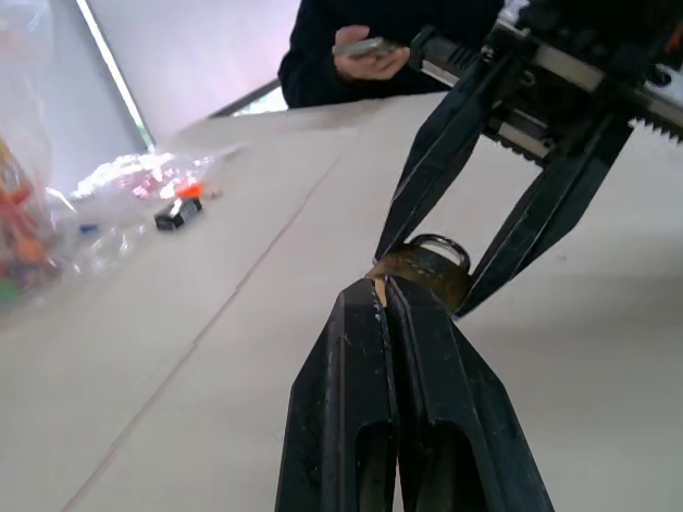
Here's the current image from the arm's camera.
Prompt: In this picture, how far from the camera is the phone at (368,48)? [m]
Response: about 0.642 metres

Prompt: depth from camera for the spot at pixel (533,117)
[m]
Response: about 0.139 metres

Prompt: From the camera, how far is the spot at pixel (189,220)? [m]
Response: about 0.458 metres

